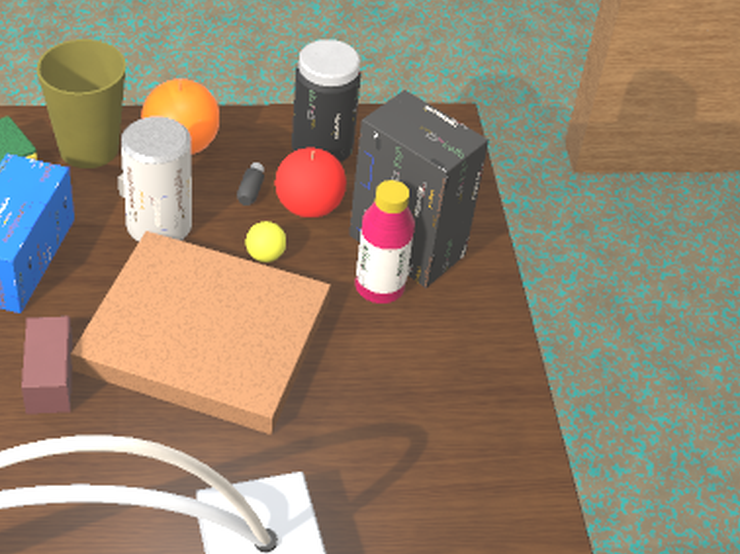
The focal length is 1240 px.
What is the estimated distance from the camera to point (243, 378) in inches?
43.35

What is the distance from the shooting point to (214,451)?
3.542 feet

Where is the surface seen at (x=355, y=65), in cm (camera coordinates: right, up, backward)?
(-1.5, 21.4, -124.9)

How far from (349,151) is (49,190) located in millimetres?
331

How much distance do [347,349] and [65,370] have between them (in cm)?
26.1

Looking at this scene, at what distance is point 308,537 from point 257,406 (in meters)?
0.138

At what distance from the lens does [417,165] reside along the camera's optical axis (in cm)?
113.0

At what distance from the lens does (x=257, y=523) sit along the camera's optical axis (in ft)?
3.095

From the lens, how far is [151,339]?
1.120 m

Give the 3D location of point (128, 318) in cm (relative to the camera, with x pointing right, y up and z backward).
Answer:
(-22.2, -3.8, -113.4)

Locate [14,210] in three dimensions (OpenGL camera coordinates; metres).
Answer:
(-0.333, 0.062, -1.146)

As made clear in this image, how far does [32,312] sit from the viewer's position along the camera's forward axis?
3.810 feet

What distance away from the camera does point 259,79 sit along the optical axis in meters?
2.644

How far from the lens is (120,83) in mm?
1230

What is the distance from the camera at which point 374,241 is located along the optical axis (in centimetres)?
114.9
